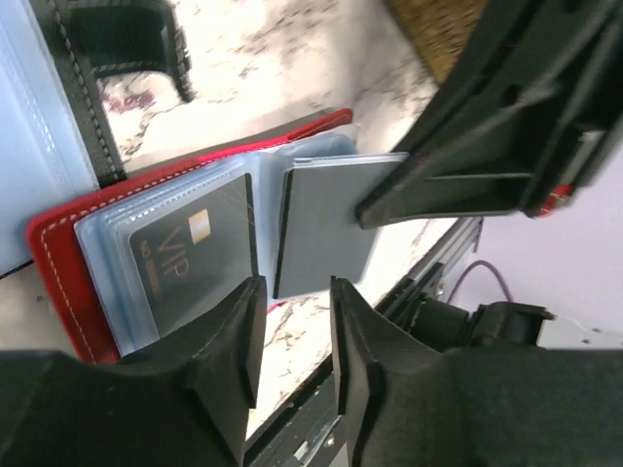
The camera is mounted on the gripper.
> Does the dark VIP card located at (191, 259) appear on the left or right relative to the tool tip?
left
> Find which of the grey card located at (326, 229) and the holder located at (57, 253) is closer to the robot's fingertips.
the grey card
> What distance separates the dark VIP card located at (191, 259) from the camera?
13.8 cm
